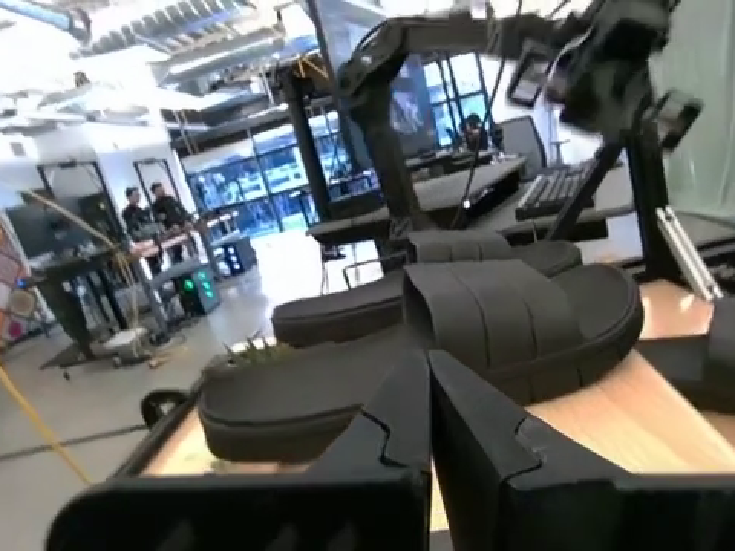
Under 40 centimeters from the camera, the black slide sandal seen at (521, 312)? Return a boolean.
True
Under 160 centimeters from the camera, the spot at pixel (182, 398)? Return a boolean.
True
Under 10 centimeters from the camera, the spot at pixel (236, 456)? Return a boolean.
False
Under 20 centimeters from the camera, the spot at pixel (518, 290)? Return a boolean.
False
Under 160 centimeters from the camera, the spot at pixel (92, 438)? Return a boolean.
False
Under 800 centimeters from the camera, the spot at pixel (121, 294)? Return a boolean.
True
